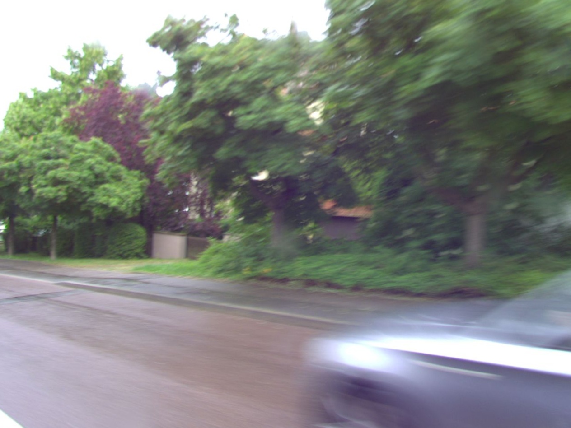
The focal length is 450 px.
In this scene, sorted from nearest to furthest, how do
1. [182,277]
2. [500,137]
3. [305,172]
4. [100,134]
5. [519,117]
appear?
[519,117] → [500,137] → [305,172] → [182,277] → [100,134]

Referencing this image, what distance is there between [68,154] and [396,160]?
14.3 metres

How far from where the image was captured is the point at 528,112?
544cm

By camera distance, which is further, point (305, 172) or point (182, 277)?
point (182, 277)

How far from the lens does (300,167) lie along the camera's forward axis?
11337 millimetres

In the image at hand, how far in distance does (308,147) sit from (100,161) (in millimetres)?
11728

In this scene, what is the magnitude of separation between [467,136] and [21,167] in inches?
682

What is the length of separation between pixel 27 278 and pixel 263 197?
7.98 metres

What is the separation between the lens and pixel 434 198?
8.07m

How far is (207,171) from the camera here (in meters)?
10.7

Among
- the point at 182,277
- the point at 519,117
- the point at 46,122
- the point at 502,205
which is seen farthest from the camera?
the point at 46,122

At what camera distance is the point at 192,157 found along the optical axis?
33.4ft

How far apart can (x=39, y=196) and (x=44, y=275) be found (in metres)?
3.54

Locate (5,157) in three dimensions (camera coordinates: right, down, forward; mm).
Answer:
(-10864, -2147, 18798)

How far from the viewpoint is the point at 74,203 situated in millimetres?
18420

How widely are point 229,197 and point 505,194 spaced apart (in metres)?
7.08

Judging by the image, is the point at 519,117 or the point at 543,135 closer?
the point at 519,117

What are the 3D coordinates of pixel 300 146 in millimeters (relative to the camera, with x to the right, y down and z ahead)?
(414, -1708, 11766)

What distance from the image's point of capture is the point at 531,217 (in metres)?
9.83

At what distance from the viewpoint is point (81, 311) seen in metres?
19.1

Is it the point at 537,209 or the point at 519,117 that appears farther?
the point at 537,209

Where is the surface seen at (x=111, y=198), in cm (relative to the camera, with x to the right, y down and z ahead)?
(-690, -61, 1889)

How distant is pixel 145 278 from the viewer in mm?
12565
